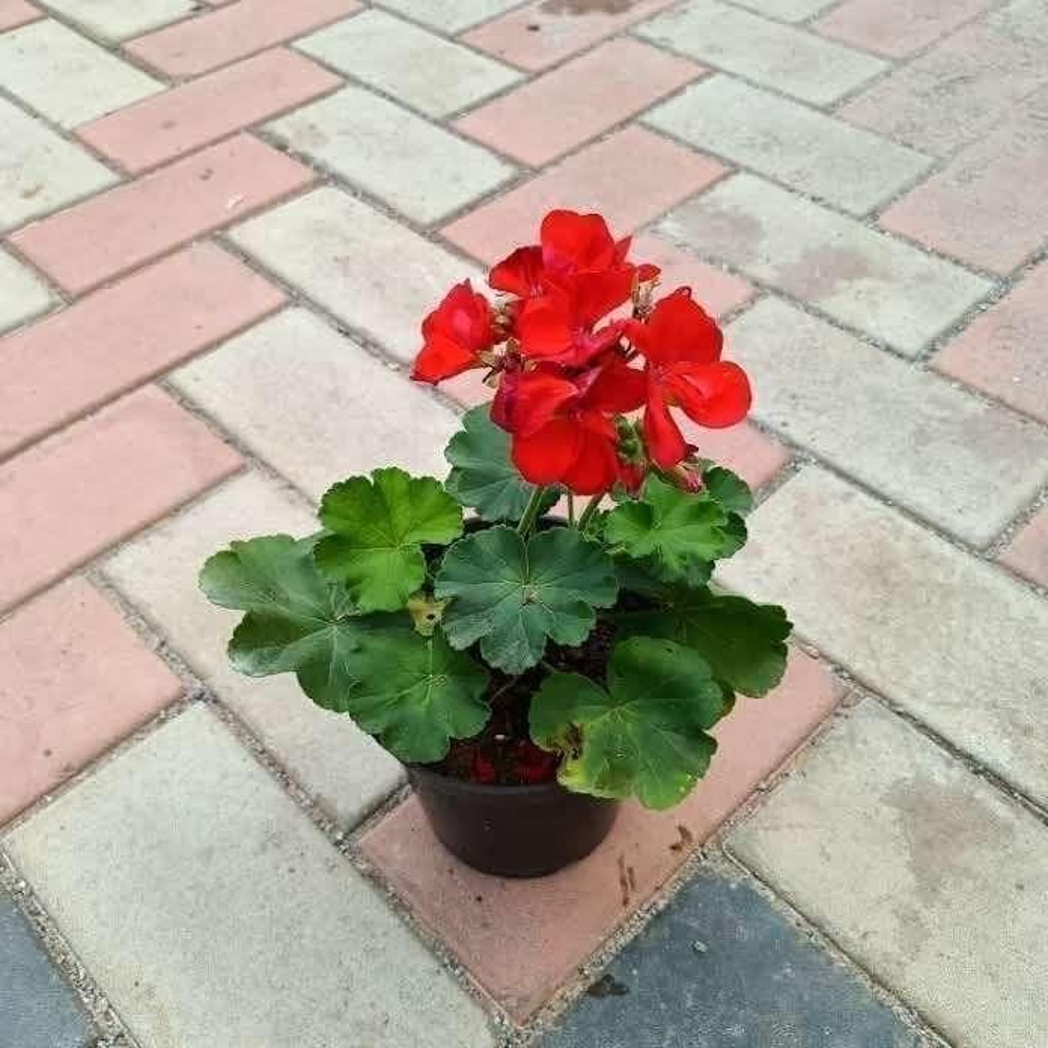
1. Length of the straight line joining the green leaf at (633, 723) and the beige paving stone at (210, 630)? (in millimeters)
274 mm.
2. 200 mm of clearance, enough for the pink brick paver at (592, 883)?
Yes.
3. Give me the width of the green leaf at (633, 723), please. (in millimeters)
65 mm.
4. narrower than 45 mm, the red flower cluster?
No.
5. Does a 200 mm opening suffice to grasp the beige paving stone at (210, 630) across its width?
Yes.
6. Planning a pinch grasp: is the potted plant at (535, 572) narrower than the 95 mm finger gap?
No.
